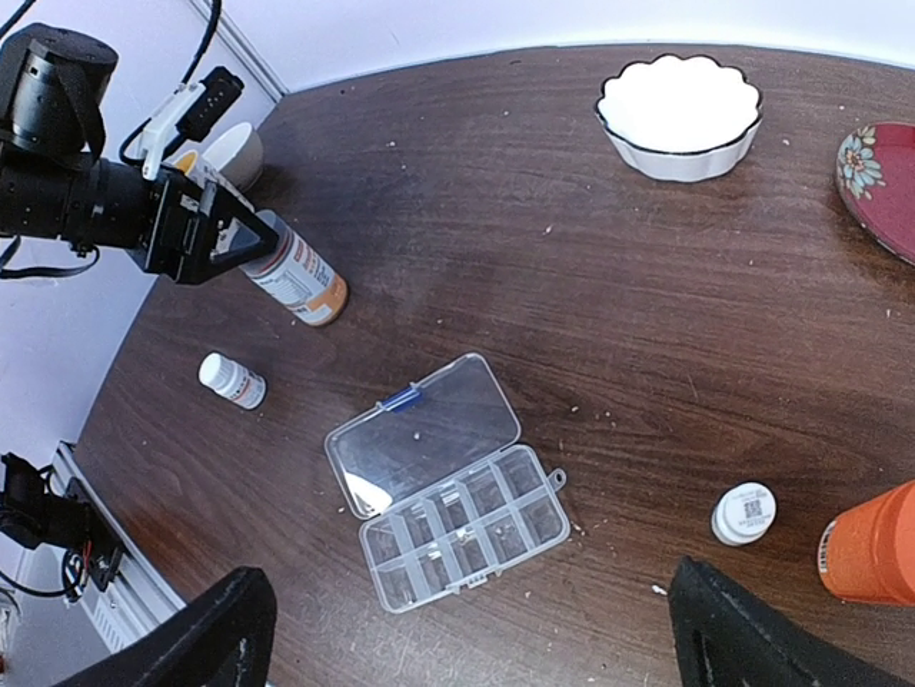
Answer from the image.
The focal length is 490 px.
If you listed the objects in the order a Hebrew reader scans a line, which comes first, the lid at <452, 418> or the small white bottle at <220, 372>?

the lid

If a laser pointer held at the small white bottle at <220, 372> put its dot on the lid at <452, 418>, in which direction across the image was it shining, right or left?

right

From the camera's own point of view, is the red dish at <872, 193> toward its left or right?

right

